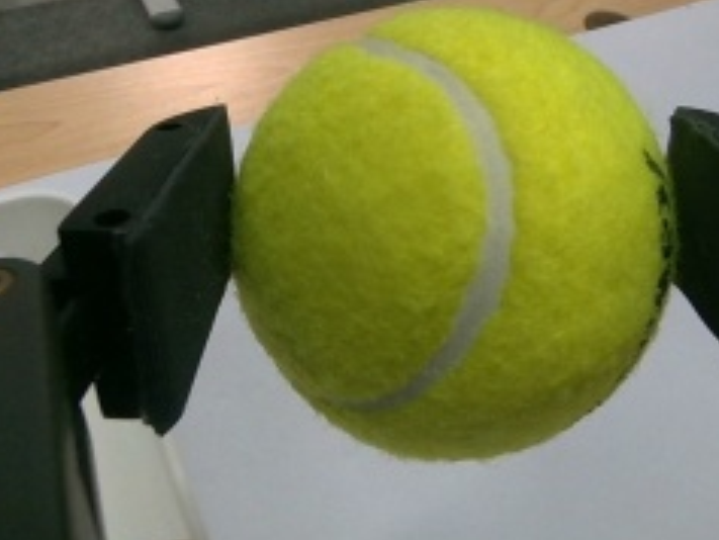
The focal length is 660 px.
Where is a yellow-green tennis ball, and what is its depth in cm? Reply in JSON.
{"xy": [453, 232], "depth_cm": 8.0}
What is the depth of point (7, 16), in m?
1.455
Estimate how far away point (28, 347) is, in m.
0.063
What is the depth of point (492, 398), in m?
0.086
